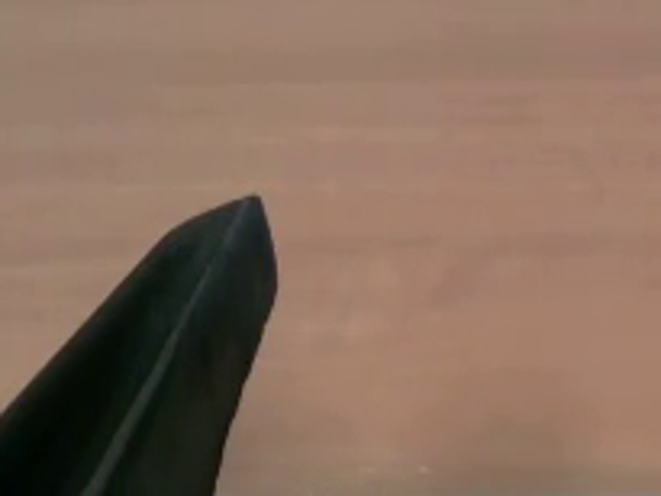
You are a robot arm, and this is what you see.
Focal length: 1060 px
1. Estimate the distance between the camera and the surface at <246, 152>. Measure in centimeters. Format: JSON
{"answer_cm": 49.5}
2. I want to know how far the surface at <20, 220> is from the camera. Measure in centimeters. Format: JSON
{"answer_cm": 48.0}
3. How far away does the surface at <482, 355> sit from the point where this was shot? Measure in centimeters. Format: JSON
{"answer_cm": 37.7}
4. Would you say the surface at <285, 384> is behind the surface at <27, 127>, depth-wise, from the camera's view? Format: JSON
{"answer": false}
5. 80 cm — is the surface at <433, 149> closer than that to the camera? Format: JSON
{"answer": true}
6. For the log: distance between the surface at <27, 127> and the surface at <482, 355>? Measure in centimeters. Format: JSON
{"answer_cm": 26.4}
